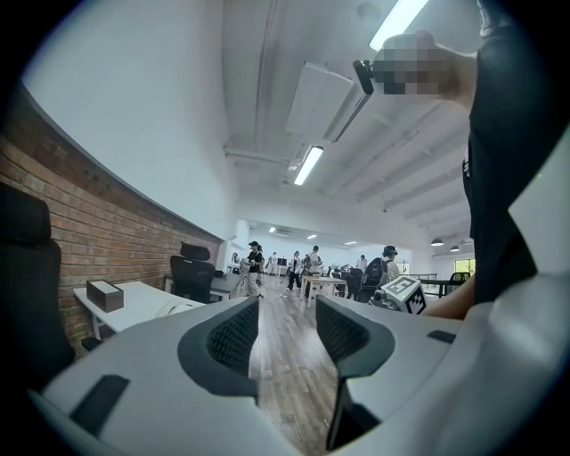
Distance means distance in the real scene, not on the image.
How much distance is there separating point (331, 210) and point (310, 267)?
77.89 inches

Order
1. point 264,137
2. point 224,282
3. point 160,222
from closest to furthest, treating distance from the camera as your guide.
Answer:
point 160,222
point 224,282
point 264,137

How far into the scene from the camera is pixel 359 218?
4.49 metres

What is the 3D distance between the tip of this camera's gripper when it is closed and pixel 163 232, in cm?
166.9

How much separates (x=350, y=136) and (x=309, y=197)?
2.30 m

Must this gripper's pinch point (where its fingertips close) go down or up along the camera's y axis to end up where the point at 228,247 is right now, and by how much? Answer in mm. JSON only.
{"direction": "down", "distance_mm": 442}

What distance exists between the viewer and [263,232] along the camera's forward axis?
583.4cm

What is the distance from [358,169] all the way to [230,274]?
142.74 inches

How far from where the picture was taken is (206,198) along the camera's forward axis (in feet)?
5.98

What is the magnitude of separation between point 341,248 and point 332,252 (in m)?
0.48

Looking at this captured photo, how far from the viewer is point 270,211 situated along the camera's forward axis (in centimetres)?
389.6

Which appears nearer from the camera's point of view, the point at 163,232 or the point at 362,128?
the point at 163,232

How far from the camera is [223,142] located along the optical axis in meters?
1.90

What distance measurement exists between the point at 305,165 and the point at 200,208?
1.90 m

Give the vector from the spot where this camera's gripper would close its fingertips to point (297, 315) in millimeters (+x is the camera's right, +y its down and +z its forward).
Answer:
(220, 1825, 2503)

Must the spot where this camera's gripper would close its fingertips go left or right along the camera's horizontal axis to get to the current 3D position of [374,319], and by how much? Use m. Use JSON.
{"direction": "right", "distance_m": 0.039}

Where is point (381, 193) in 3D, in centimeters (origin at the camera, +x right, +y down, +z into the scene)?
(314.9, -117.7, 383.8)

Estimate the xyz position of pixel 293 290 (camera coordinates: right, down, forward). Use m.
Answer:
(0.266, 2.357, 4.856)

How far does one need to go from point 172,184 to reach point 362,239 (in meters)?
5.17

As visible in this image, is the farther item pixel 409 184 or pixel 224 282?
pixel 409 184

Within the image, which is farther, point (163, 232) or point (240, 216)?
point (240, 216)

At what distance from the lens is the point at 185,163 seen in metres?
1.12

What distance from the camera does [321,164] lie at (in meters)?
2.98

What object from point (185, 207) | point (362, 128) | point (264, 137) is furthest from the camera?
point (264, 137)

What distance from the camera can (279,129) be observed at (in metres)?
2.09

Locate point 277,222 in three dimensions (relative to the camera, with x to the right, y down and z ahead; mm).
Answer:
(-264, -202, 3896)

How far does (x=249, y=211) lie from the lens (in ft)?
12.40
